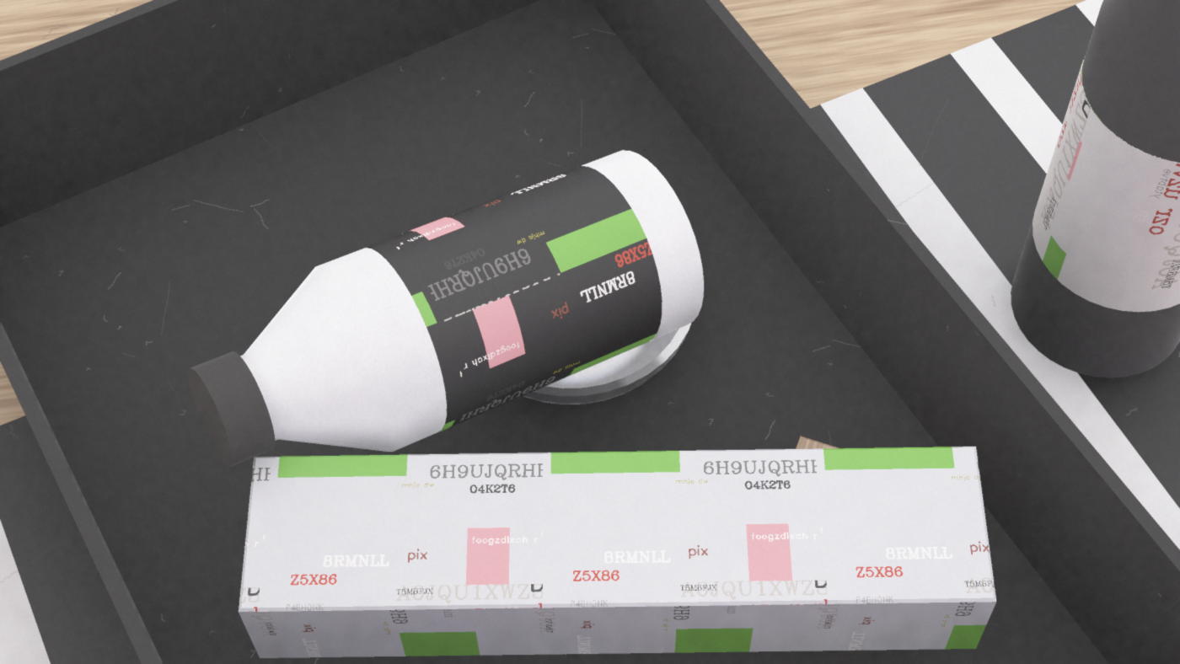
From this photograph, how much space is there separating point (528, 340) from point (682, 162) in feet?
0.548

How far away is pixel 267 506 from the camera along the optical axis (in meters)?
0.510

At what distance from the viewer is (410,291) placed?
513mm

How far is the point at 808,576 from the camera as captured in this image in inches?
19.54

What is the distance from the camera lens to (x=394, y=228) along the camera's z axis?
655 mm

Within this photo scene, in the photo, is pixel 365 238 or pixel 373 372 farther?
pixel 365 238

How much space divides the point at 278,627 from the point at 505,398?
9.3cm

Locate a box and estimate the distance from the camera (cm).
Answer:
[616, 553], 50.1 cm

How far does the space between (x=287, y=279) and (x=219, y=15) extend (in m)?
0.094

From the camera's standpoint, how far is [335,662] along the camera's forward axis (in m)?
0.563

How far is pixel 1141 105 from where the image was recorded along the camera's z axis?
20.30 inches

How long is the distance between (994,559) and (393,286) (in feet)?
0.700

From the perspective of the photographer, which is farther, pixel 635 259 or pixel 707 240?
pixel 707 240

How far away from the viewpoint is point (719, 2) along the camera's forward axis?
61.7cm

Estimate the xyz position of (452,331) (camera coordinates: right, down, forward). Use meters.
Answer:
(-0.039, 0.000, 0.514)

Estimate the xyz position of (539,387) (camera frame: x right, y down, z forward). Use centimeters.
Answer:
(-1.5, 1.6, 54.5)

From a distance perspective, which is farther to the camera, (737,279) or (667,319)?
(737,279)

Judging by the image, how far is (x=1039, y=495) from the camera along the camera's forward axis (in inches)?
21.81
